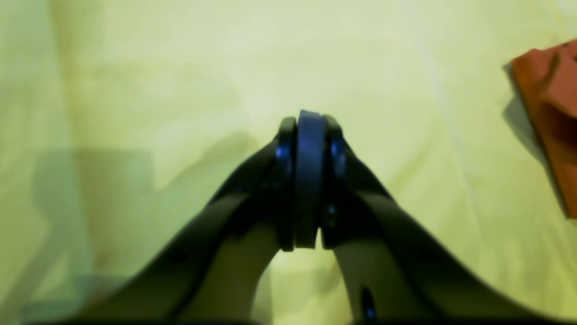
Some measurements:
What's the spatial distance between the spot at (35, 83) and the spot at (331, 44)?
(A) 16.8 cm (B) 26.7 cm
A

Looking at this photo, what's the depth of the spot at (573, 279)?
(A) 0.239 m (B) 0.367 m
A

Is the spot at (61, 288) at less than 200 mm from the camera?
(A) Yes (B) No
A

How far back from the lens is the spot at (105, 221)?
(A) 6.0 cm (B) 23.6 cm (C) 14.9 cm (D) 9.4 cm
C

